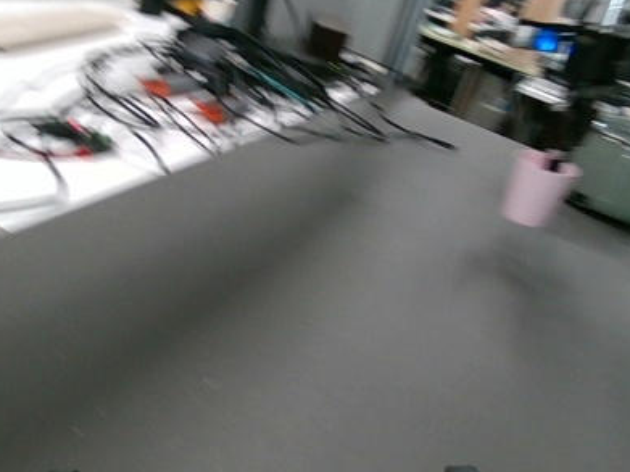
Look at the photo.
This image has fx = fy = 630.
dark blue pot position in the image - No dark blue pot visible.
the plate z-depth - Not visible.
